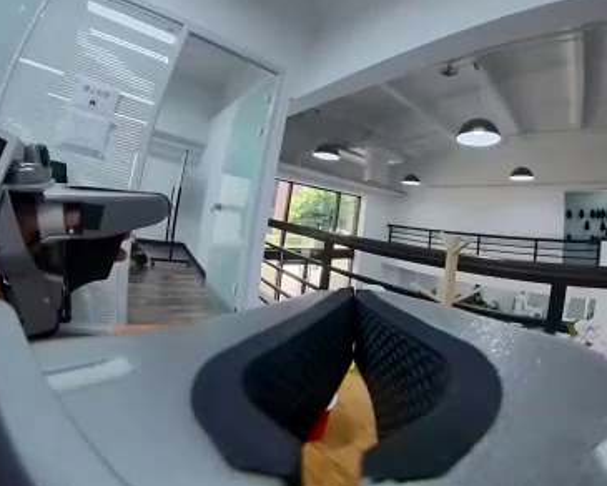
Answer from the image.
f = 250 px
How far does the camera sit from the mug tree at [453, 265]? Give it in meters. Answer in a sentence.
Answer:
It's 0.40 metres away.
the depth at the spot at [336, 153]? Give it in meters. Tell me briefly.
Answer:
Roughly 4.23 metres.
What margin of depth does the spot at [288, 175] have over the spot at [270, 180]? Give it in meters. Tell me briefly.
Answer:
Something like 3.43 metres.
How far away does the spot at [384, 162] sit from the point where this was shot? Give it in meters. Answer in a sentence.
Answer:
I'd estimate 4.95 metres.
